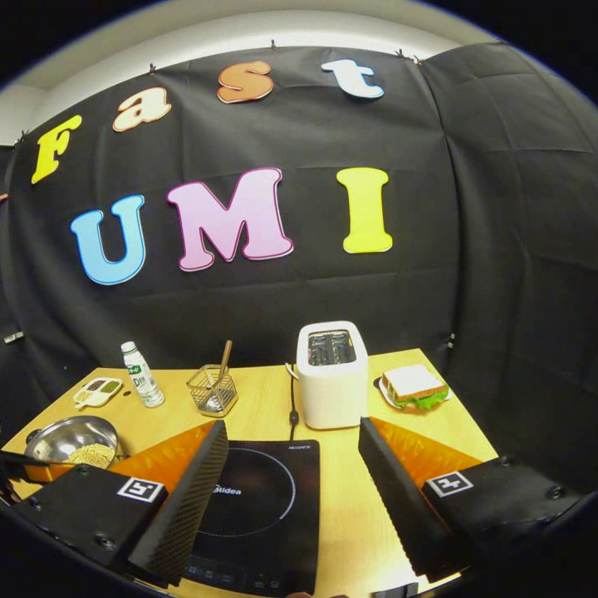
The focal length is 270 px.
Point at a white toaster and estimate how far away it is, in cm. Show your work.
Position in the image: (330, 350)
Endpoints: (298, 377), (368, 372)
Span in pixels = √((368 − 298)² + (377 − 372)²) = 70 px
Actual span ≈ 11.8 cm
Depth = focal length × actual span ÷ span in pixels = 270 × 11.8 ÷ 70 = 45.5 cm
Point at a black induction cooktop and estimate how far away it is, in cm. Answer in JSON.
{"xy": [252, 497], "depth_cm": 28.1}
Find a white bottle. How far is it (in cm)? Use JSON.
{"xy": [139, 370], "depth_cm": 57.6}
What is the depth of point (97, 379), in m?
0.73
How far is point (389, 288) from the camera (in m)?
0.84
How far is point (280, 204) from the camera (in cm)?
75.9
